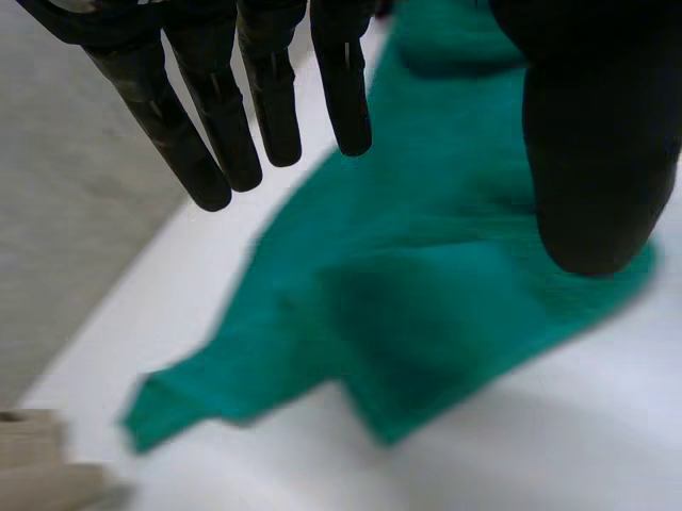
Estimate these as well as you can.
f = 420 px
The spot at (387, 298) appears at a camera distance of 23.3 cm.
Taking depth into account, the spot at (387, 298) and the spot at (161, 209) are 55.5 cm apart.
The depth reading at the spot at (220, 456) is 25.8 cm.
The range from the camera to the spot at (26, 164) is 54.3 cm.
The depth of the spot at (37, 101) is 54.9 cm.
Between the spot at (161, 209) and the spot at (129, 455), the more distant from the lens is the spot at (161, 209).
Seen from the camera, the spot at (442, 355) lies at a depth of 20.0 cm.
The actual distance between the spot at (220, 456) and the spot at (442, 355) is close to 15.7 cm.
